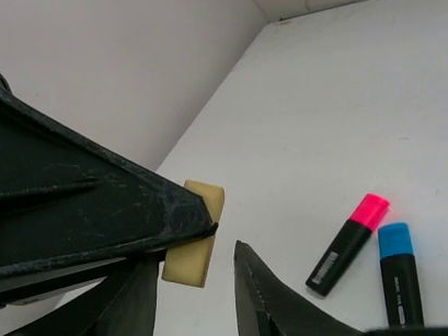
Operator: Could you estimate how far the pink-capped highlighter at (348, 242) is from the camera? Reply in plain English.
Robot: The pink-capped highlighter at (348, 242) sits about 38.3 cm away.
Operator: What is the maximum extent of the pink-capped highlighter at (348, 242)? Reply in plain English.
Robot: close to 10.4 cm
Operator: Jaw opening for the pink-capped highlighter at (348, 242)? Reply in plain English.
Robot: Maybe 2.4 cm.
Operator: How much is the distance from the pink-capped highlighter at (348, 242) to the blue-capped highlighter at (398, 273)? Reply in plain English.
Robot: Straight line: 5.6 cm.
Operator: Give the depth of the blue-capped highlighter at (398, 273) relative to the camera. Reply in plain English.
Robot: That's 33.7 cm.
